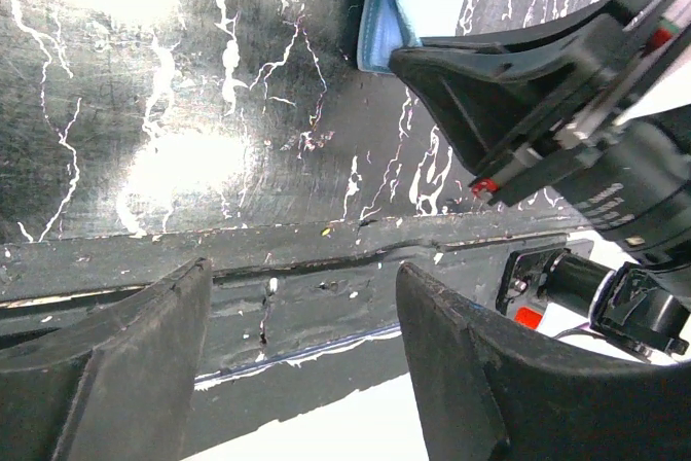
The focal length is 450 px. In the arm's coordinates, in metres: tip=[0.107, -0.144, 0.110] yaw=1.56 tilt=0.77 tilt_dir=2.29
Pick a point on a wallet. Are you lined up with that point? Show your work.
Wallet: pixel (379, 19)
Going straight down, the gripper lands at: (186, 190)
Gap right in the image: about 0.114 m
Gap up in the image: about 0.081 m
Image right, in the arm's axes = (cos(yaw), sin(yaw)) = (cos(1.56), sin(1.56)) = (0.011, 1.000)
Image up, in the arm's axes = (-sin(yaw), cos(yaw)) = (-1.000, 0.011)
Move = gap right * image right + gap up * image up = 0.114 * (0.011, 1.000) + 0.081 * (-1.000, 0.011) = (-0.080, 0.115) m
Target = tip + move = (0.107, -0.144) + (-0.080, 0.115) = (0.027, -0.029) m
Distance to move = sqrt((-0.080)^2 + 0.115^2) = 0.140 m
Lined up (within 0.02 m)? 0.140 >= 0.02, so no
